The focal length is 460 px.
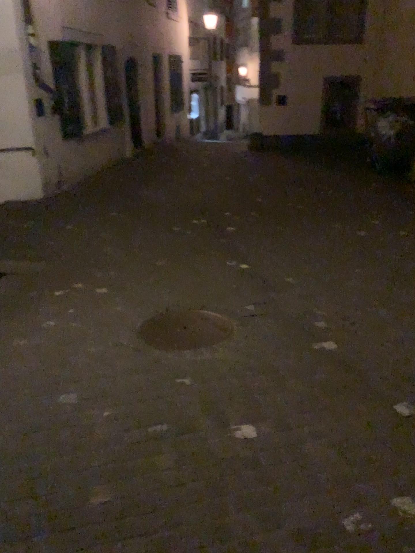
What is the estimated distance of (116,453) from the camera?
2.07 metres

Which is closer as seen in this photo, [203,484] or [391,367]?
[203,484]

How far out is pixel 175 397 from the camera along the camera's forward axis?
252cm

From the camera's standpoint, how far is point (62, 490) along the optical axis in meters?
1.87

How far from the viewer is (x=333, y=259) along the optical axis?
4.73m

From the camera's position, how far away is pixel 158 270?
4.77 metres

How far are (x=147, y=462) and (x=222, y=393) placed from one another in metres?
0.66

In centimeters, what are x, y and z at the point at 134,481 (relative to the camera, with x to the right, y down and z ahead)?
(-30, 87, 190)

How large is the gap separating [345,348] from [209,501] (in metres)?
1.59

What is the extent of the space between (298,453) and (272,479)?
0.21 m

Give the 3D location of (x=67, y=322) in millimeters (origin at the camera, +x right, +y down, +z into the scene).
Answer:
(-1098, 405, 3629)

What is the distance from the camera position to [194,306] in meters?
3.83

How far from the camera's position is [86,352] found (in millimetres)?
3090

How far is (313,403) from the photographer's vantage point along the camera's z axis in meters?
2.43

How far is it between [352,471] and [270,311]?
1.81 metres

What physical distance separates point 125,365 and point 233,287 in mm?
1578

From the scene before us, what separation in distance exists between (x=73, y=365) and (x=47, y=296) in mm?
1525

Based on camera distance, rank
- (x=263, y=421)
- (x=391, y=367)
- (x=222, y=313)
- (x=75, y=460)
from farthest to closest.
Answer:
(x=222, y=313) → (x=391, y=367) → (x=263, y=421) → (x=75, y=460)

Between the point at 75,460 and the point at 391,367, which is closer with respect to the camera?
the point at 75,460

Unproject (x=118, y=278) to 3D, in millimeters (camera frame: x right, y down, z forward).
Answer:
(-872, 82, 4586)

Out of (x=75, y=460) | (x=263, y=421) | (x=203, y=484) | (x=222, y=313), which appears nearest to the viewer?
(x=203, y=484)

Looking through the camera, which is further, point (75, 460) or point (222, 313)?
point (222, 313)

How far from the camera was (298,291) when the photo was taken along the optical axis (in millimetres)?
4012
